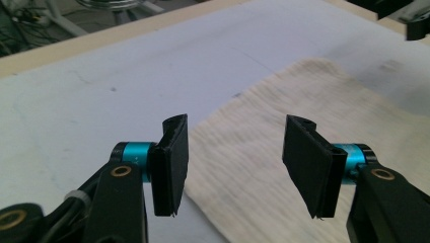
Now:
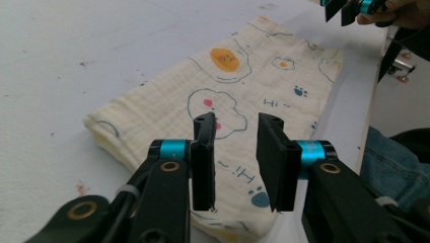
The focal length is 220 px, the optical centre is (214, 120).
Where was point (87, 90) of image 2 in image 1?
[223, 210]
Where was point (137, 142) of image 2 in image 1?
out of view
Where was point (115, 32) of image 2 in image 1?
[234, 114]
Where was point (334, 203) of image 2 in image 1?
on the gripper
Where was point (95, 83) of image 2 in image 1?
[229, 198]
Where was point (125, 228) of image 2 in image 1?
on the gripper
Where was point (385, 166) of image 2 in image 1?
out of view
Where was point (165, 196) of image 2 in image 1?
on the gripper
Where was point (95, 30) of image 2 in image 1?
[216, 110]
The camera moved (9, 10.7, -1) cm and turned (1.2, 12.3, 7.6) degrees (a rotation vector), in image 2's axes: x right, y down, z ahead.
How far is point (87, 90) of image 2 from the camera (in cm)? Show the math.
In image 1: (223, 210)
Lens distortion: small
Corrected for the turn = (223, 210) rotated by (-1.2, -12.3, -7.6) degrees = (188, 217)
Disparity in y = 217 - 90 = 127 px
Pixels from centre = 217 - 120 = 97 px
Depth = (focal length * move down - pixels from centre * move ahead) / disparity = (220 * 10.7 - 97 * (-1)) / 127 = (2354 - (-97)) / 127 = 2451 / 127 = 19.3 cm
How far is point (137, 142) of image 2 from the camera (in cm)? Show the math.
In image 1: out of view, so can't triangulate
Depth by eye: about 14.2 cm
